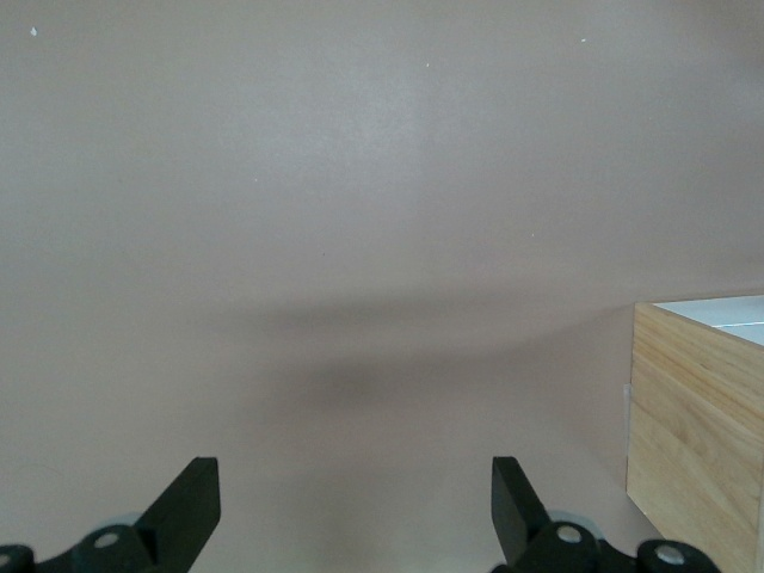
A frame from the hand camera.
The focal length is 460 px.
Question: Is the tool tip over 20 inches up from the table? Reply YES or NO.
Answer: NO

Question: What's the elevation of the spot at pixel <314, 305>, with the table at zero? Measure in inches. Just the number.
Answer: 0.0

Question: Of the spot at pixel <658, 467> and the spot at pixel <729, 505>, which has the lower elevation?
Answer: spot at pixel <658, 467>

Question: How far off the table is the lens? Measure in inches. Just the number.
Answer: 20.5

